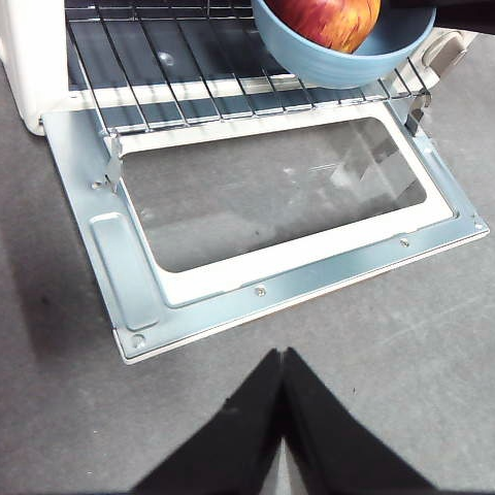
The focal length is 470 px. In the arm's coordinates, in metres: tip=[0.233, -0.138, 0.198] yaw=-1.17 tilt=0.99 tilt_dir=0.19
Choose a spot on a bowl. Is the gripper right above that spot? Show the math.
Bowl: at (342, 62)
Going straight down, the gripper lands at: (189, 471)
Gap right in the picture: about 0.049 m
Gap up in the picture: about 0.206 m
Picture right, in the arm's axes = (cos(yaw), sin(yaw)) = (cos(-1.17), sin(-1.17)) = (0.390, -0.921)
Picture up, in the arm's axes = (-sin(yaw), cos(yaw)) = (0.921, 0.390)
Move = gap right * picture right + gap up * picture up = 0.049 * (0.390, -0.921) + 0.206 * (0.921, 0.390) = (0.209, 0.035) m
Goal = tip + move = (0.233, -0.138) + (0.209, 0.035) = (0.442, -0.103) m
Length of the move = sqrt(0.209^2 + 0.035^2) = 0.212 m
Lined up (within 0.02 m)? 0.212 >= 0.02, so no
